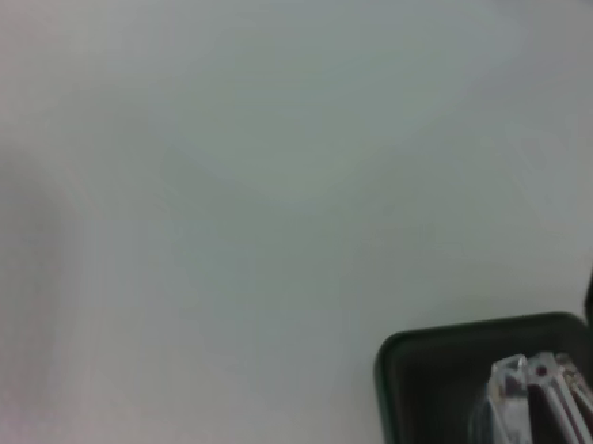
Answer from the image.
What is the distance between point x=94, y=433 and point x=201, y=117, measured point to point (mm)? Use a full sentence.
Between point x=94, y=433 and point x=201, y=117, the distance is 115 mm.
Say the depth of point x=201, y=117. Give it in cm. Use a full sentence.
The estimated depth of point x=201, y=117 from the camera is 30.0 cm.
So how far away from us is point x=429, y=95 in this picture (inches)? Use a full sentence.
Point x=429, y=95 is at a depth of 12.2 in.
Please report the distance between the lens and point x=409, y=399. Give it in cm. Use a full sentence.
The camera is separated from point x=409, y=399 by 24.1 cm.
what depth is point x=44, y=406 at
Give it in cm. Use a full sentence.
From the viewpoint of this photo, point x=44, y=406 is 25.7 cm away.
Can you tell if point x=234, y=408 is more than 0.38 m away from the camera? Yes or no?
no
